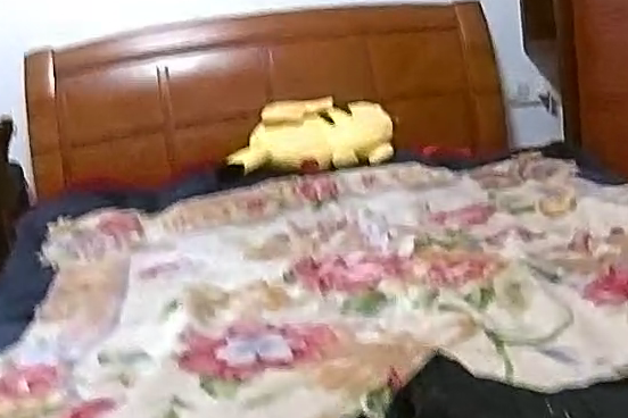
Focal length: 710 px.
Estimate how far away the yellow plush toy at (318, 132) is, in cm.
183.5
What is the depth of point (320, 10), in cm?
192.8
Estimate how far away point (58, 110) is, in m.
1.789
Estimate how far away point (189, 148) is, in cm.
185.5
